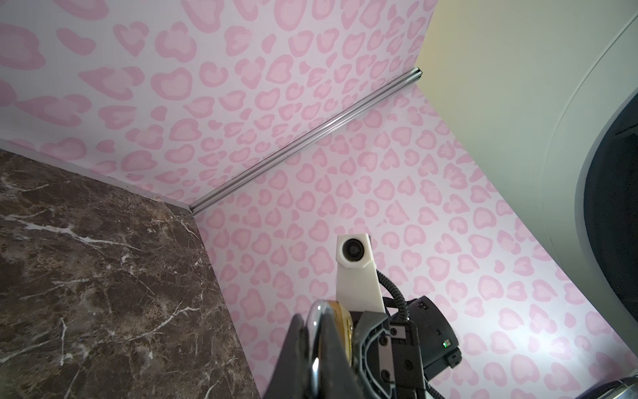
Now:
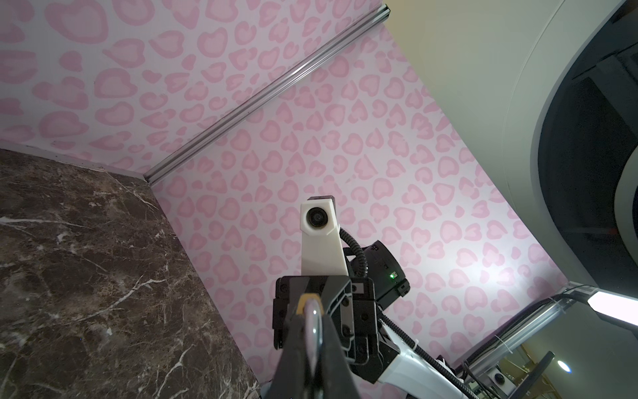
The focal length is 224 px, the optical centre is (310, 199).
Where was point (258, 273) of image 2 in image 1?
[284, 311]
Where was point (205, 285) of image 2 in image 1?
[232, 318]
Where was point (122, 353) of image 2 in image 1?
[159, 380]
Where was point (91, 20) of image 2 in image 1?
[181, 83]
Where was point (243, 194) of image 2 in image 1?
[275, 230]
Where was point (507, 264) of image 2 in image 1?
[561, 333]
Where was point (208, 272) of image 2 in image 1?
[235, 305]
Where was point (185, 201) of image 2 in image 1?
[222, 232]
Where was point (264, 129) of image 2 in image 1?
[300, 171]
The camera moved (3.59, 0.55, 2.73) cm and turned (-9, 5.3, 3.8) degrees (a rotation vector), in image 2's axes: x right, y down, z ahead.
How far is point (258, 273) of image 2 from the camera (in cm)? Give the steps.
In image 1: (284, 311)
Lens distortion: small, but non-square pixels can throw off triangulation
Depth by eye ≈ 74.0 cm
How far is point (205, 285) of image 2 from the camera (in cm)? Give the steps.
In image 1: (232, 318)
Lens distortion: small, but non-square pixels can throw off triangulation
Depth by eye ≈ 73.8 cm
